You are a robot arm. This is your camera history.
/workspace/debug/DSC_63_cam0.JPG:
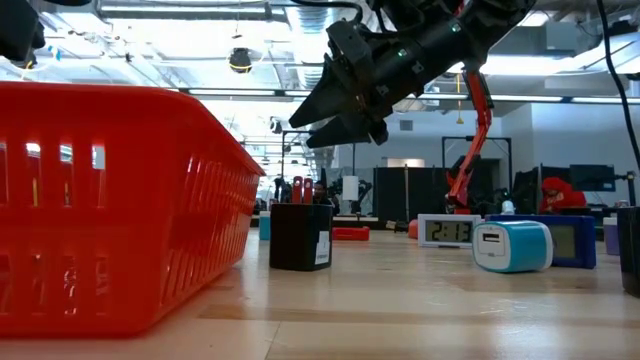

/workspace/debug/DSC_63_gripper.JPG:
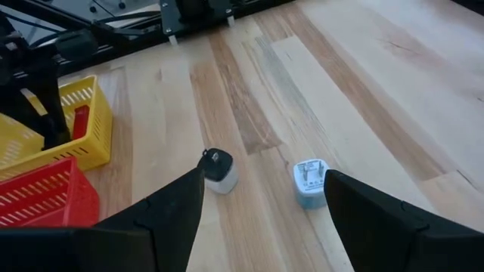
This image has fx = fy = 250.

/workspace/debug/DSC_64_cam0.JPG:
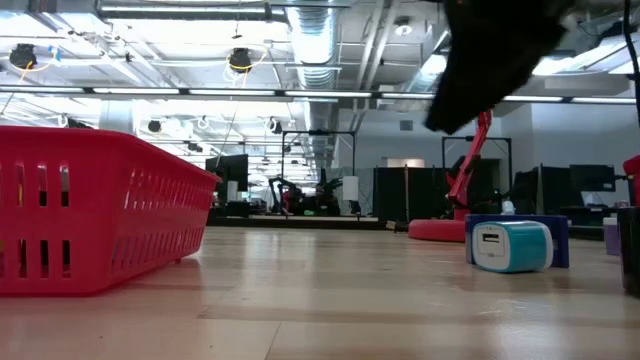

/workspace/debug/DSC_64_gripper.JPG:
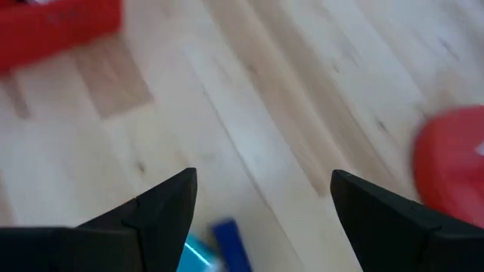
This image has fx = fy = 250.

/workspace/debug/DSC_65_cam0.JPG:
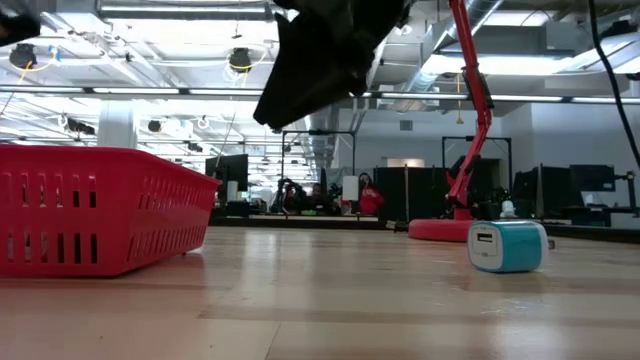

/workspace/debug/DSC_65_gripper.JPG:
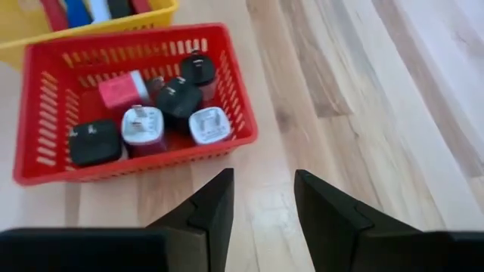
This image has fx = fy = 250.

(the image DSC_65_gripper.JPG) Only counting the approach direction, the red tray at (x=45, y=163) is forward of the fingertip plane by five centimetres.
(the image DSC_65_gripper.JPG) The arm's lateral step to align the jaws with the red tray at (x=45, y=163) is fifteen centimetres left.
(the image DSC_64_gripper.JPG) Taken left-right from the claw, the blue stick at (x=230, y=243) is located two centimetres left.
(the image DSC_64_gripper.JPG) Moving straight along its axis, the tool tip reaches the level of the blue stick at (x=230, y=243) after three centimetres.
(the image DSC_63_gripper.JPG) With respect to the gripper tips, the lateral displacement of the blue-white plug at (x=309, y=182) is four centimetres right.
